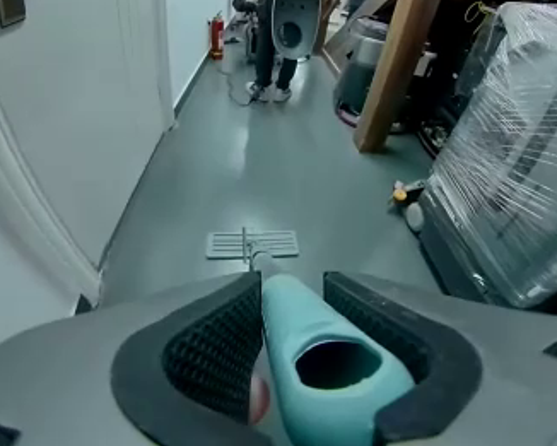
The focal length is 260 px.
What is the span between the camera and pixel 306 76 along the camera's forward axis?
8.460ft

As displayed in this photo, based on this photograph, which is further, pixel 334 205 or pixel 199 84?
pixel 199 84

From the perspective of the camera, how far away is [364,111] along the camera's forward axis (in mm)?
1635

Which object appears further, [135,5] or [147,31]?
[147,31]

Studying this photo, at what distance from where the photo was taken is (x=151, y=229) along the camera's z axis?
1.21 metres

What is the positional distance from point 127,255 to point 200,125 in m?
1.08

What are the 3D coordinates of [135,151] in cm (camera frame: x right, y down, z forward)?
(-76.8, -34.8, 124.8)

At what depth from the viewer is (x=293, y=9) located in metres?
1.43

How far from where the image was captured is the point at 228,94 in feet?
6.86

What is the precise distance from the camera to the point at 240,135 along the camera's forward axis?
1.73 meters

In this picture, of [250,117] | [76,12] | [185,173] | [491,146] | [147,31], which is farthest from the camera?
[250,117]

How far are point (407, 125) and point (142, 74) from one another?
2046 mm

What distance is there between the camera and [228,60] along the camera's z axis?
262.6cm

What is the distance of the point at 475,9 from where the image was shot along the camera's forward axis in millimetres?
1064

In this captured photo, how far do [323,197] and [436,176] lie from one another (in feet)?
2.03

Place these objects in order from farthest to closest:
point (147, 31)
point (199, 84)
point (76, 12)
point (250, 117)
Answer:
point (199, 84)
point (250, 117)
point (147, 31)
point (76, 12)

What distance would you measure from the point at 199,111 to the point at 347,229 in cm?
145.5

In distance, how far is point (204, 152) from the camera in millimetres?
1587

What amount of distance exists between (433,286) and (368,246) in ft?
1.23

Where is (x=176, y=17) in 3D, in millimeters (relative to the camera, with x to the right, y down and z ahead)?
(-746, -1375, 1355)

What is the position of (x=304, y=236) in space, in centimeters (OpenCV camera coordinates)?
(13.0, 7.0, 129.9)

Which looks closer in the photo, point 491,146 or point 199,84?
point 491,146

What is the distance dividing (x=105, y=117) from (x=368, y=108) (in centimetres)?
155.2
